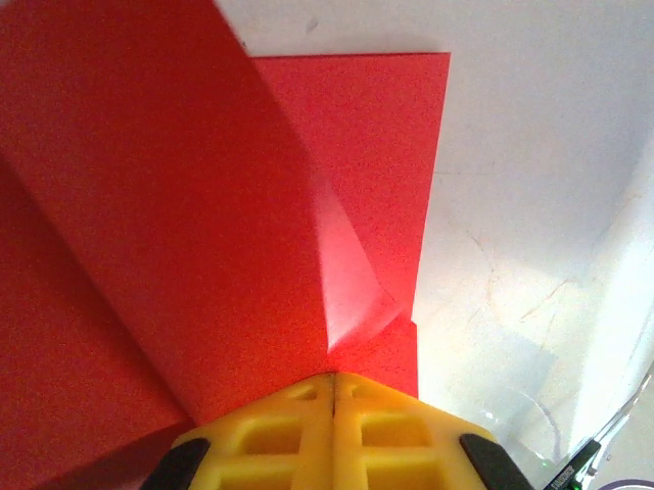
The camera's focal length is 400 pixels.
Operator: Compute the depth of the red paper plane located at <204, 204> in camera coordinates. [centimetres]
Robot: About 5.8 centimetres.
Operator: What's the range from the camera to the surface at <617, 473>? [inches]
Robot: About 23.9 inches.
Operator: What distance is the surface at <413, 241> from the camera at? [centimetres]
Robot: About 9.2 centimetres.
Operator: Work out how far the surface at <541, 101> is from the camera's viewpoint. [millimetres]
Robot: About 104 millimetres.
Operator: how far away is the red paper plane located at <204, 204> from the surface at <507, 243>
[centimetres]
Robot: About 9.8 centimetres.
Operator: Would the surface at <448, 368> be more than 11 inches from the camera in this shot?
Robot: No.
